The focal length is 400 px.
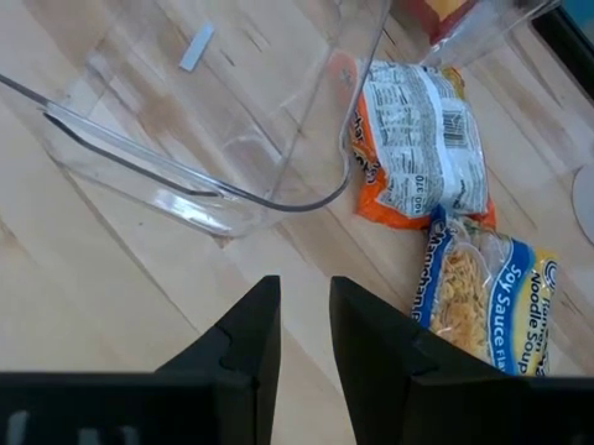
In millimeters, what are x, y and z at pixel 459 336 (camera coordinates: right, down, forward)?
(102, 73, 261)

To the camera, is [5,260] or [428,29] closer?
[5,260]

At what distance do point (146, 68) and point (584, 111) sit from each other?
0.43m

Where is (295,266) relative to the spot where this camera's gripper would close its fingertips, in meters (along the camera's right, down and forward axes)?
(-0.003, 0.011, 0.160)

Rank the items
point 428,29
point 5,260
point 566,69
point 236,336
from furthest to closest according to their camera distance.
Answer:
point 566,69
point 428,29
point 5,260
point 236,336

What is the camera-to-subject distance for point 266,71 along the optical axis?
30.0 cm

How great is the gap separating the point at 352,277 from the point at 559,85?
32.2 centimetres

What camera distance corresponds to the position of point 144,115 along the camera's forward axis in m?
0.26

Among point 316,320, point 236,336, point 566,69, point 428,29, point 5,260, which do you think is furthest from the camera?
point 566,69

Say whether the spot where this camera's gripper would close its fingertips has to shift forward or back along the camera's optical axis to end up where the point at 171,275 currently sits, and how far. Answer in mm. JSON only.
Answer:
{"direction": "forward", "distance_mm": 129}

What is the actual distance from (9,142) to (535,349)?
0.36m

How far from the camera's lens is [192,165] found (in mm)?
260

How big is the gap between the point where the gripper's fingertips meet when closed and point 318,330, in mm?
164

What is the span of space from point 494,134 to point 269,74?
0.701 ft

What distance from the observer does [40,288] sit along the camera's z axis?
20.9 centimetres

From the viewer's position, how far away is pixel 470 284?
0.892 feet

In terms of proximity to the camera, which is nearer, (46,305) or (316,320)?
(46,305)

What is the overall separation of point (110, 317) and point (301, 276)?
122 millimetres

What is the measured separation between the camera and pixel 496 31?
403 millimetres

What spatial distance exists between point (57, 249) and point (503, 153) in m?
0.36

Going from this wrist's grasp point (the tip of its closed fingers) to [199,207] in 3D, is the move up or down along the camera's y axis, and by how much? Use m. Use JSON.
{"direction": "up", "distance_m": 0.029}

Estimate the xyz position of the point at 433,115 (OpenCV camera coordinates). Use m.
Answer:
(0.101, -0.080, 0.306)

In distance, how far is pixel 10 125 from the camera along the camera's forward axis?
0.732 feet

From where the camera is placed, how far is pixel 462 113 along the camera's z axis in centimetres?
31.8

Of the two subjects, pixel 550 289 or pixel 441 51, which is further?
pixel 441 51

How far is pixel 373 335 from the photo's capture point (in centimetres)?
7.7

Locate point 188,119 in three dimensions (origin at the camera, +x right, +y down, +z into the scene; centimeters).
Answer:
(-7.4, -7.1, 26.7)
